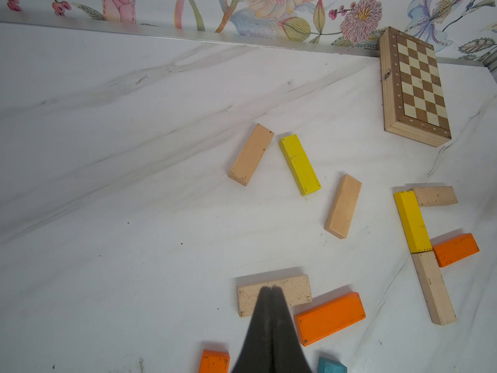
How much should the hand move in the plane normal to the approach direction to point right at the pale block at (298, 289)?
Right: 3.4 cm, down: 13.6 cm

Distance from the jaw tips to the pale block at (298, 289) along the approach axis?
~10.9 cm

